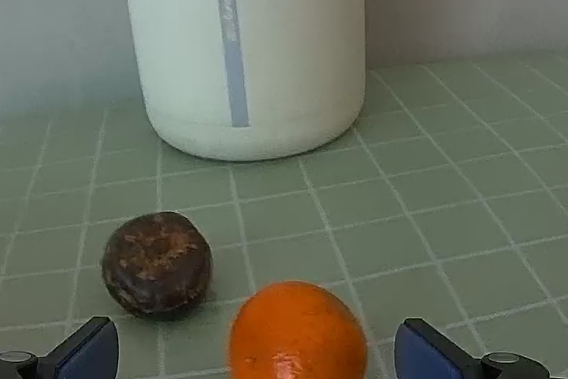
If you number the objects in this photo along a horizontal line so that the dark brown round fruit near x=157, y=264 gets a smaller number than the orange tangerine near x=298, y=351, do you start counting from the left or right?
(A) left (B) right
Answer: A
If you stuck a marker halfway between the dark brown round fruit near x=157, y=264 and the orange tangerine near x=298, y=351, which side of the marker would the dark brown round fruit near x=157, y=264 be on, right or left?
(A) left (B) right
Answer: A
